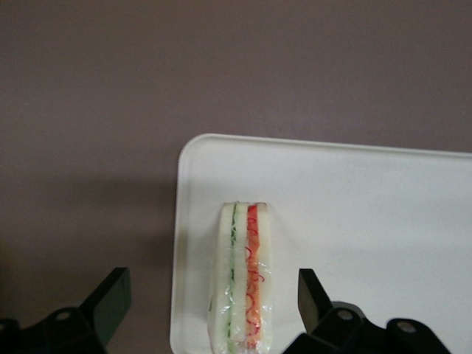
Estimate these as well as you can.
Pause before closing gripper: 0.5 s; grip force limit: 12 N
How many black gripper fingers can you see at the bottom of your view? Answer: Two
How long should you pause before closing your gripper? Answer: 0.5 s
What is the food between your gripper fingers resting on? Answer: A white tray
Robot, how far forward along the tool axis is the triangular white-bread sandwich seen at column 245, row 276 from your fingertips? Reply in plain English. Answer: The triangular white-bread sandwich seen at column 245, row 276 lies ahead of the gripper tips, along the gripper axis, by 64 mm.
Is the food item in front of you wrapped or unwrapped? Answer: Wrapped in clear plastic
How much up or down, in gripper terms, separates the jaws' aim from the triangular white-bread sandwich seen at column 245, row 276? Reply in plain English. Answer: The up/down move of the end effector in its own frame that lines it up with the triangular white-bread sandwich seen at column 245, row 276 is 37 mm down.
